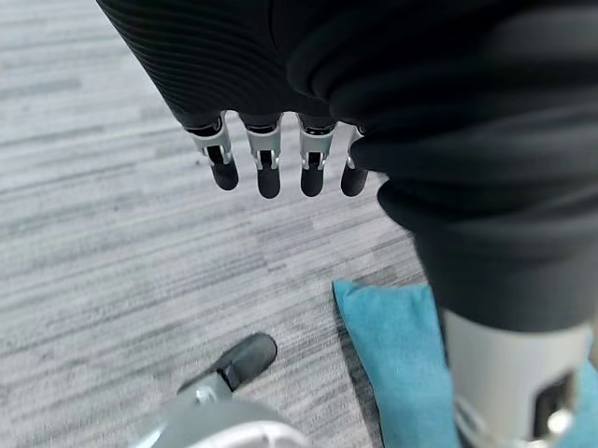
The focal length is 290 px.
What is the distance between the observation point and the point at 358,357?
1.904 feet

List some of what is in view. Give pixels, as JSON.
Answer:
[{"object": "blue cushion", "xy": [398, 355]}]

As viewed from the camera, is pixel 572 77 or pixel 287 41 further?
pixel 287 41

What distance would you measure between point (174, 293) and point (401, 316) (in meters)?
0.415

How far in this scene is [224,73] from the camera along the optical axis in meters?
0.082

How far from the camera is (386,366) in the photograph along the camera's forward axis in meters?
0.497

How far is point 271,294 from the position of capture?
1.916ft

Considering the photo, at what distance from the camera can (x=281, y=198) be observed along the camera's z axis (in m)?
0.647

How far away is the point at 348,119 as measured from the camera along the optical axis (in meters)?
0.071

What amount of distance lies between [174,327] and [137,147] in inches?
14.64

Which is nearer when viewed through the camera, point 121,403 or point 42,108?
point 121,403

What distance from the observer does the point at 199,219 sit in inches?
23.33

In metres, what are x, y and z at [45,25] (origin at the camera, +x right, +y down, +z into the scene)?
(-0.573, -0.475, 0.632)

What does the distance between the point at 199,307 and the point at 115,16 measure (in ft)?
1.756

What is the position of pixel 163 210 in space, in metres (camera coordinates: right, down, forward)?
(-0.282, -0.060, 0.580)

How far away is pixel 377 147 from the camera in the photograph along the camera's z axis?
0.066 meters

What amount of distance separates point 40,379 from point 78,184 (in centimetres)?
34.2

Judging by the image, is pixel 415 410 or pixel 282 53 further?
pixel 415 410
